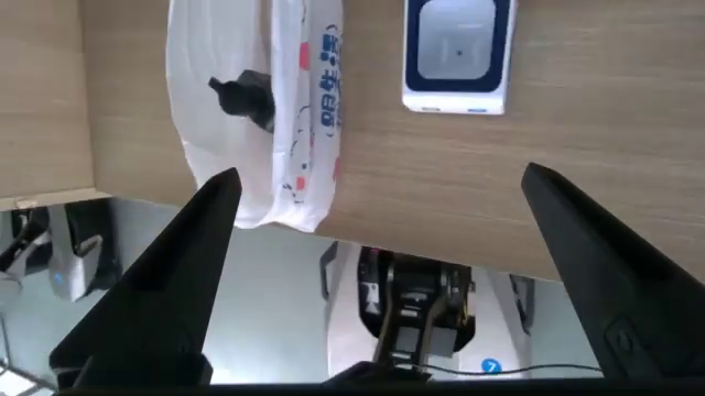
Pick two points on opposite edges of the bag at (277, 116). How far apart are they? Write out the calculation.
Real span ≈ 19.3 cm
Opposite edges: (172, 116), (339, 116)
Apparent span = 339 − 172 = 167 px
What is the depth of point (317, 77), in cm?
36.5
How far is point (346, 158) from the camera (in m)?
0.436
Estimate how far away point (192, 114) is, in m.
0.414
